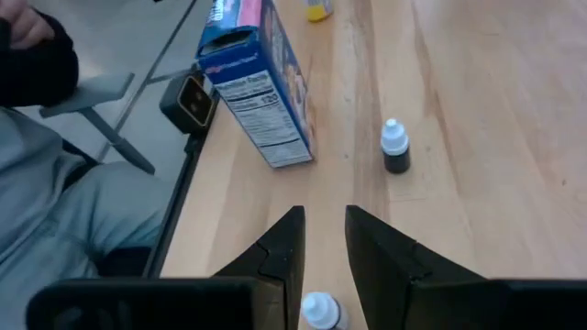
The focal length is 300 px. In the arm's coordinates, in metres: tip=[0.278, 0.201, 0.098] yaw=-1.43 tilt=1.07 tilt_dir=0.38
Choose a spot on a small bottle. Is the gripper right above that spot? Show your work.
Small bottle: pixel (321, 313)
Where the gripper would land: (378, 290)
Offset right in the image ≈ -0.025 m
Offset up in the image ≈ -0.019 m
Image right, in the arm's axes = (cos(yaw), sin(yaw)) = (cos(-1.43), sin(-1.43)) = (0.140, -0.990)
Image up, in the arm's axes = (-sin(yaw), cos(yaw)) = (0.990, 0.140)
Move = offset right × image right + offset up × image up = -0.025 × (0.140, -0.990) + (-0.019) × (0.990, 0.140) = (-0.022, 0.022) m
Goal = tip + move = (0.278, 0.201) + (-0.022, 0.022) = (0.256, 0.223) m
Distance to move = √((-0.022)² + 0.022²) = 0.031 m
Lined up (within 0.02 m)? 0.031 ≥ 0.02, so no
